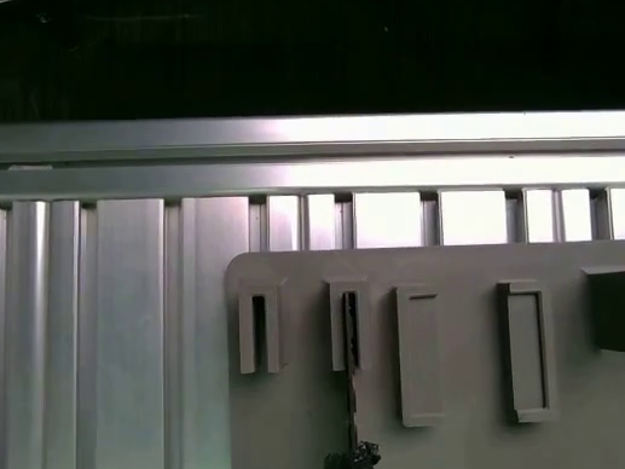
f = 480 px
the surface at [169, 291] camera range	215mm
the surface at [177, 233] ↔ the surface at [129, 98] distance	919mm
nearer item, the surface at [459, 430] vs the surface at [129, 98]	the surface at [459, 430]
